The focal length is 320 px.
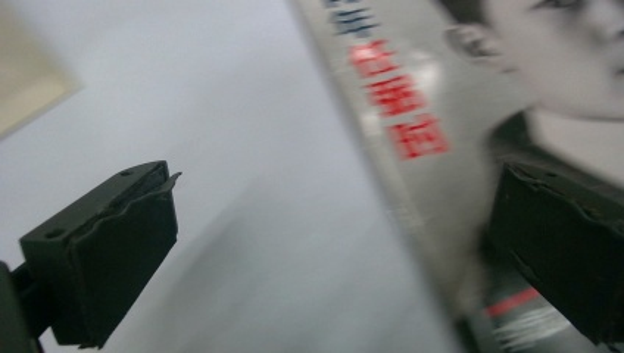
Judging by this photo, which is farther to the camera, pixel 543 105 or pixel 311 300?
pixel 543 105

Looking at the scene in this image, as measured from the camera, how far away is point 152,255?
6.6 cm

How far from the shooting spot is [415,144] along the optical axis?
0.12m

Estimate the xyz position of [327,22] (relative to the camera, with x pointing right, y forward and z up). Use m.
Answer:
(0.007, 0.143, 0.069)

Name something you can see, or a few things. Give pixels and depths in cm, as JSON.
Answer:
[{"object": "cover", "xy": [442, 138], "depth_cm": 12.2}]

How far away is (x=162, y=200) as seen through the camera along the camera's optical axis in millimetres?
69

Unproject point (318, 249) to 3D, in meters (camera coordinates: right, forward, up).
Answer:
(0.002, 0.110, -0.025)

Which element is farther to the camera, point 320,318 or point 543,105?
point 543,105

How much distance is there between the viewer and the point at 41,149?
0.13 metres

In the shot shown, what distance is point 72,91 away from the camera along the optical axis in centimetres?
13.5

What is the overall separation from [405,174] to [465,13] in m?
0.08

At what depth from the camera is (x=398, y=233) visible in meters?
0.11

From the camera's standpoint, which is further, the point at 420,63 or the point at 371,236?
the point at 420,63

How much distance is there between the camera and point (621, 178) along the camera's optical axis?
0.11 metres

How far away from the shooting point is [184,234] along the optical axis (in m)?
0.11

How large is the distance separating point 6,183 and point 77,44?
67mm

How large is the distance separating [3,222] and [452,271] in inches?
6.31

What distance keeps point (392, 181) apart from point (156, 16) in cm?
13.1
